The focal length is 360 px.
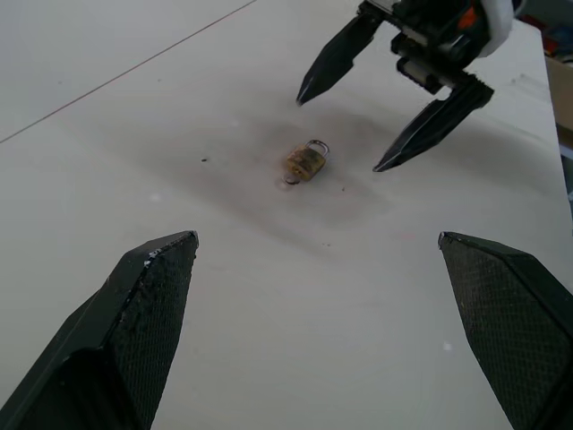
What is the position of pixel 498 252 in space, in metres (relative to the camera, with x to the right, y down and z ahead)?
(0.047, 0.007, 0.078)

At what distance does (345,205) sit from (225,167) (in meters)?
0.09

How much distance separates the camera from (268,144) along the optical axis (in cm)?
25.9

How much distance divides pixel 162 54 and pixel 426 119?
9.10 inches

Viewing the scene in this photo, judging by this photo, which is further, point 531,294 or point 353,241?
point 353,241

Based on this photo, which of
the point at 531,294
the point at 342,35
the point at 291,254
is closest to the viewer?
the point at 531,294

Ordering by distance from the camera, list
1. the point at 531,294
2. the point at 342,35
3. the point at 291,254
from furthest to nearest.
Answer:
the point at 342,35 → the point at 291,254 → the point at 531,294

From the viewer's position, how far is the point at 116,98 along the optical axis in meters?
0.26

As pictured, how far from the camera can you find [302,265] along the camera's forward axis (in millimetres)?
206

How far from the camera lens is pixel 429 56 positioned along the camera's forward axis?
21.1cm

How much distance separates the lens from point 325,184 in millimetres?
248

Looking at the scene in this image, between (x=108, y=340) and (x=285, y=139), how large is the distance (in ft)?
0.74

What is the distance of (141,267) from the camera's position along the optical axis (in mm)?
71

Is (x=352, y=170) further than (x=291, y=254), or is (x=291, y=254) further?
(x=352, y=170)

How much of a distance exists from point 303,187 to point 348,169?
0.04 metres

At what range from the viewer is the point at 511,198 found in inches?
11.43

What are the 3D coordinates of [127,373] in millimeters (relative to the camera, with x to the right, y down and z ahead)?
(-28, 27, 60)

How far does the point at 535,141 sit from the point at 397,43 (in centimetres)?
22.8

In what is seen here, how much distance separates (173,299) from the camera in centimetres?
8.2

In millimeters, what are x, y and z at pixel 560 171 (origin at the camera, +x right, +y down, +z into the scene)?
(264, -47, 337)

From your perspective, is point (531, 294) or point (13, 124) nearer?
point (531, 294)

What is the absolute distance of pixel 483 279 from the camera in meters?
0.08

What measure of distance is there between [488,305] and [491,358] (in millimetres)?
12
